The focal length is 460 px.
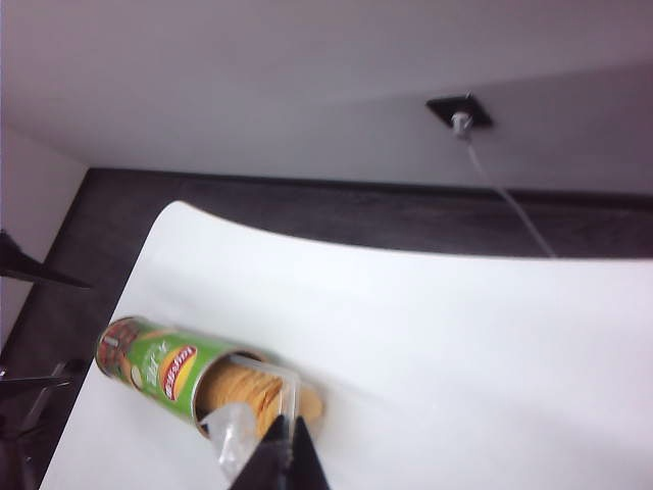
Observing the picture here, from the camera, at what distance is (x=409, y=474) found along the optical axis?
0.28 metres

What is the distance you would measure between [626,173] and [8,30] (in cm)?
146.3

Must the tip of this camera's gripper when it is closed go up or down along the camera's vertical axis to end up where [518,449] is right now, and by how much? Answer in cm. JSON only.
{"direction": "down", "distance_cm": 7.2}

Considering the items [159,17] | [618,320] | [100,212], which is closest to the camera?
[618,320]

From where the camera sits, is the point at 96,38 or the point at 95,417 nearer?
the point at 95,417

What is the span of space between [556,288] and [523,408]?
0.07 metres

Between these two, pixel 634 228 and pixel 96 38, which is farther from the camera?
pixel 96 38

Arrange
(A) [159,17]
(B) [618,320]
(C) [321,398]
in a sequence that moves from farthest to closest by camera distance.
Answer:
1. (A) [159,17]
2. (C) [321,398]
3. (B) [618,320]

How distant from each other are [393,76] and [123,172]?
271.9cm

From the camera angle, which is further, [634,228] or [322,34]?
[634,228]

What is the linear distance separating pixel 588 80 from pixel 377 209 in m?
0.81

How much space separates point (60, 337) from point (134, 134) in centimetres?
154.7

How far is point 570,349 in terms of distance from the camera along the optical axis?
0.25 m

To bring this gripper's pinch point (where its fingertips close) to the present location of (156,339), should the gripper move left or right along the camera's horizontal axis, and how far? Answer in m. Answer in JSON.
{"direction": "left", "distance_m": 0.149}

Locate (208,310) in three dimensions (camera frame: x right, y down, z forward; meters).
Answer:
(-0.132, 0.072, 0.495)

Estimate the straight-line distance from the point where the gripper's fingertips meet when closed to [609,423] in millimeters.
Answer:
199

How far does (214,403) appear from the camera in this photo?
0.34m

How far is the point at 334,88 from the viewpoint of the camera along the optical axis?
0.86 meters

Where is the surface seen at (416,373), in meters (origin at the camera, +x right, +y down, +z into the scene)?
(0.055, 0.085, 0.303)

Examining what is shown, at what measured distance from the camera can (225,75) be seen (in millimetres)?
979

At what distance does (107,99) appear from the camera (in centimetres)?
150.2

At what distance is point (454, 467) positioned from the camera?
266 mm

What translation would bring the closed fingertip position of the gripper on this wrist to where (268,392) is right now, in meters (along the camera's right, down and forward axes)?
(-0.035, 0.066, 0.226)

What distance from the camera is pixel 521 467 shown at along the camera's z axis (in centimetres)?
24.3

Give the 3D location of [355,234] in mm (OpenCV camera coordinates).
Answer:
(70, -28, 1398)

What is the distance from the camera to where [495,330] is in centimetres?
27.9

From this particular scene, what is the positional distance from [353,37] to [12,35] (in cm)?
105.2
